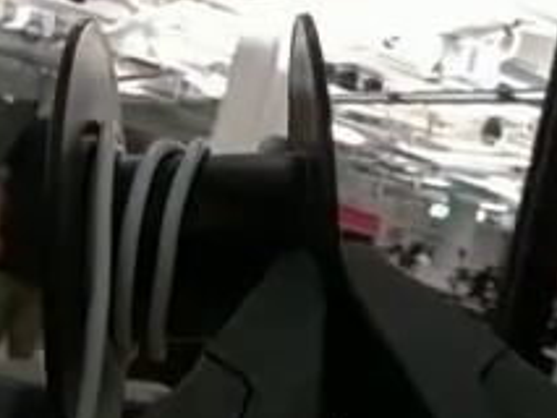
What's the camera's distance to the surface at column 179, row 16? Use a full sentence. The camera sees the surface at column 179, row 16 at a depth of 574.7 cm.
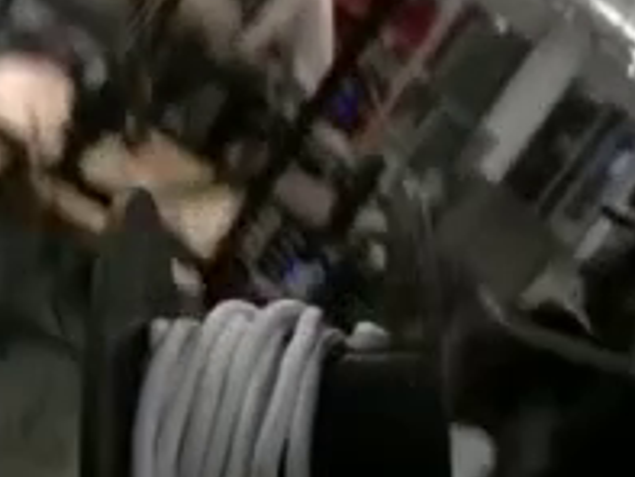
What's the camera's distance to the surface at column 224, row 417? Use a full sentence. The camera sees the surface at column 224, row 417 at a depth of 11.7 cm.
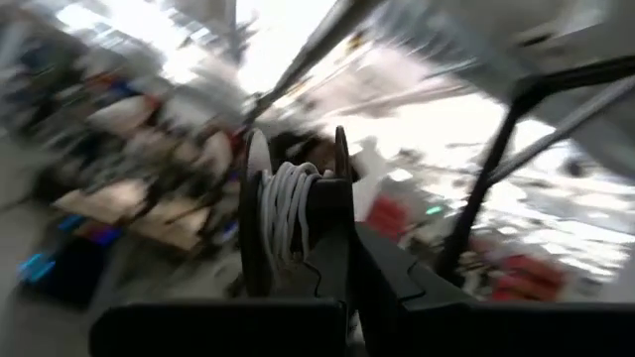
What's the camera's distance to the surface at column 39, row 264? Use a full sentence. The camera sees the surface at column 39, row 264 at a depth of 209.6 cm.
